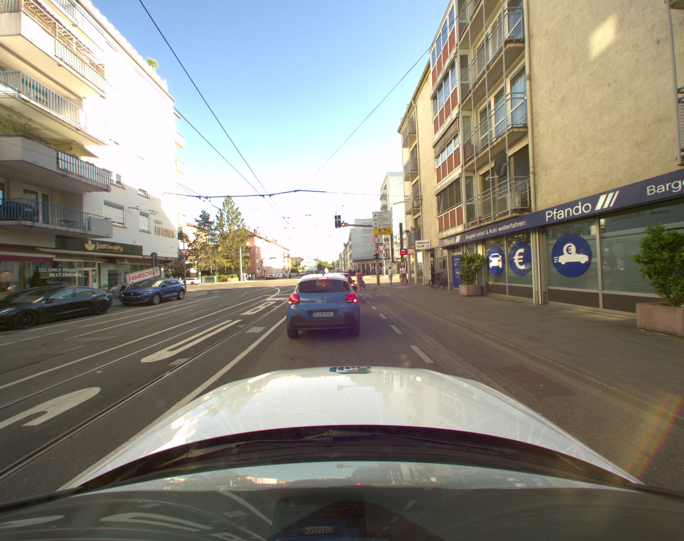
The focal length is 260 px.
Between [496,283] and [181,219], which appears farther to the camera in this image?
[181,219]

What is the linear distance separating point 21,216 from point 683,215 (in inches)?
852

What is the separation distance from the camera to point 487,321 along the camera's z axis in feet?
21.2

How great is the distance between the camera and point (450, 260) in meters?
14.7

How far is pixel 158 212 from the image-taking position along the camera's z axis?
21.8 meters

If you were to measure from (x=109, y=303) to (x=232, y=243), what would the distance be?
2005 inches

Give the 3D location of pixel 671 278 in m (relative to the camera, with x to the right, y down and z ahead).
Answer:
(5.72, 0.17, 4.51)

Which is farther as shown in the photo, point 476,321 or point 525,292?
point 525,292

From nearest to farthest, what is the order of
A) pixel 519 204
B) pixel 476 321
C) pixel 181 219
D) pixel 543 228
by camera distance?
pixel 476 321
pixel 543 228
pixel 519 204
pixel 181 219

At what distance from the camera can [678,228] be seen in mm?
4927

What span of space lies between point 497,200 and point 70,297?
17.9 meters

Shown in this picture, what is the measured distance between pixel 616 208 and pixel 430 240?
1170cm

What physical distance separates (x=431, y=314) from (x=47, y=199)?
2166 cm

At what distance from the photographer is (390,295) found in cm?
1490

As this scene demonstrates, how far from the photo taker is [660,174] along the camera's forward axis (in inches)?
187

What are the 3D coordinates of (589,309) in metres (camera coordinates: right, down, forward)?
(6.43, 1.05, 6.77)

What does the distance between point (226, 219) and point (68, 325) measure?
187 feet

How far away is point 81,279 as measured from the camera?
18179mm

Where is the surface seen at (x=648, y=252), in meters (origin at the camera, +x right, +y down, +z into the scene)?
(5.35, -0.28, 4.53)

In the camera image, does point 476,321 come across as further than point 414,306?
No

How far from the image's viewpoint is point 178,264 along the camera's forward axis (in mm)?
58995

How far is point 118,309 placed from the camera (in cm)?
1378

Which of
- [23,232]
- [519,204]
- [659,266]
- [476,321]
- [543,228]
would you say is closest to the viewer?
[659,266]
